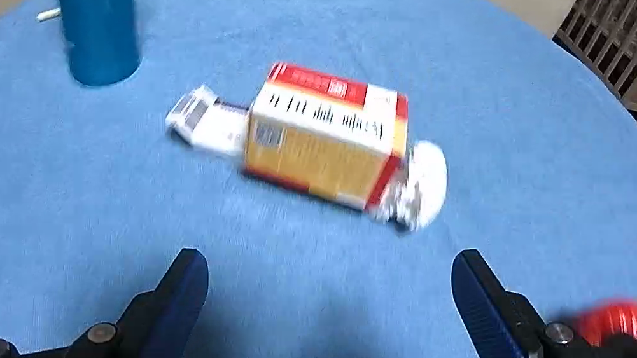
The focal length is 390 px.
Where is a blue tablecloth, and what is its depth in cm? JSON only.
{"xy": [10, 199], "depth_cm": 18.5}
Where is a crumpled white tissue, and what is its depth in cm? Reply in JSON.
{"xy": [420, 187], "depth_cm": 22.2}
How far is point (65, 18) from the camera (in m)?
0.232
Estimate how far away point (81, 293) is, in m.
0.165
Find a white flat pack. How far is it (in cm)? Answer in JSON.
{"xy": [207, 118], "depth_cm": 24.4}
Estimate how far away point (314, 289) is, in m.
0.201
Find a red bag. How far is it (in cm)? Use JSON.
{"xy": [619, 320], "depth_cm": 15.6}
